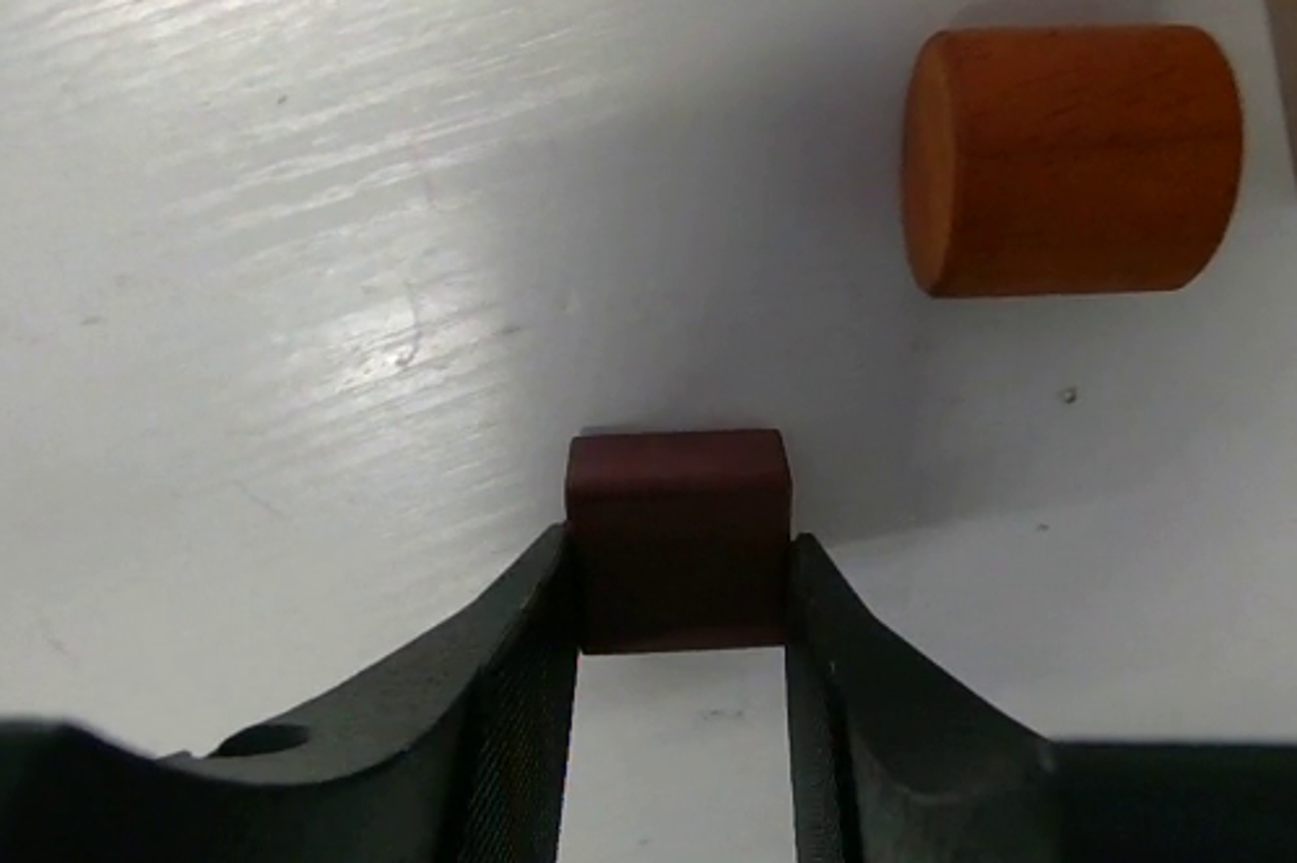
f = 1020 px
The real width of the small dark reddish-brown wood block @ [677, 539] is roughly 3 cm.
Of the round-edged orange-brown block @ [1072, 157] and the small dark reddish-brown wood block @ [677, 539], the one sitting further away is the small dark reddish-brown wood block.
